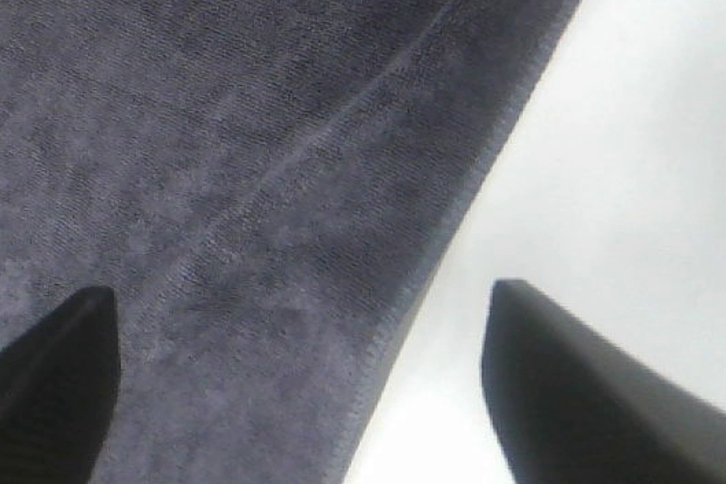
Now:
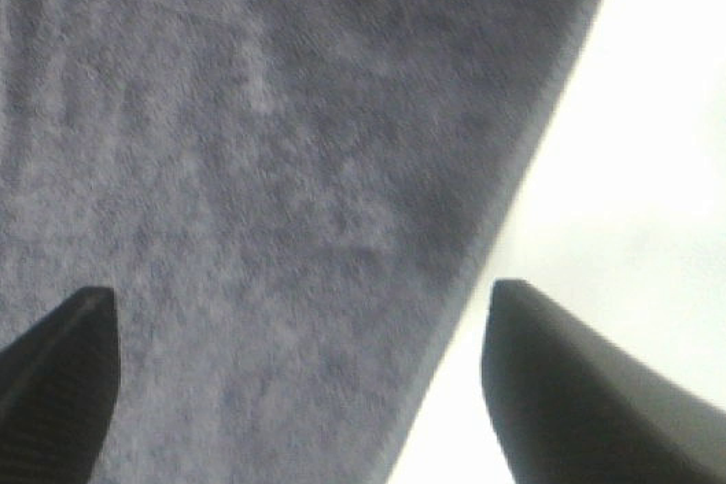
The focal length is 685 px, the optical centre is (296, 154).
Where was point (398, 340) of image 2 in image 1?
[323, 402]
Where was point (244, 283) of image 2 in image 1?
[172, 349]
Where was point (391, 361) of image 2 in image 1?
[317, 423]
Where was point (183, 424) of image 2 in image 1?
out of view
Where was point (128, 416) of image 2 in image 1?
out of view
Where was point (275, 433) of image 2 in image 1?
out of view
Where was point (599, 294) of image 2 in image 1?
hidden
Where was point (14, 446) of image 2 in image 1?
on the gripper
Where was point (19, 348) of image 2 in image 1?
on the gripper
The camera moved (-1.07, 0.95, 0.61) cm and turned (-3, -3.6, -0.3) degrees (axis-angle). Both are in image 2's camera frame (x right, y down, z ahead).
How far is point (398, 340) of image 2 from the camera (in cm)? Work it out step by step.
In image 1: (323, 402)
Lens distortion: small
Without the rotation = (323, 402) rotated by (3, 3.6, 0.3) degrees = (364, 363)
Parallax in x = 364 - 398 = -34 px
Pixels from centre = 364 - 296 = 68 px
Depth = (focal length · move right - pixels from centre · move ahead) / parallax = (685 · (-1.07) - 68 · 0.61) / (-34) = (-732.95 - 41.48) / (-34) = -774.43 / (-34) = 22.8 cm
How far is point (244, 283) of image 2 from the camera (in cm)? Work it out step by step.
In image 1: (172, 349)
Lens distortion: small
Without the rotation = (172, 349) rotated by (3, 3.6, 0.3) degrees = (216, 309)
Parallax in x = 216 - 244 = -28 px
Pixels from centre = 216 - 296 = -80 px
Depth = (focal length · move right - pixels from centre · move ahead) / parallax = (685 · (-1.07) - (-80) · 0.61) / (-28) = (-732.95 - (-48.8)) / (-28) = -684.15 / (-28) = 24.4 cm
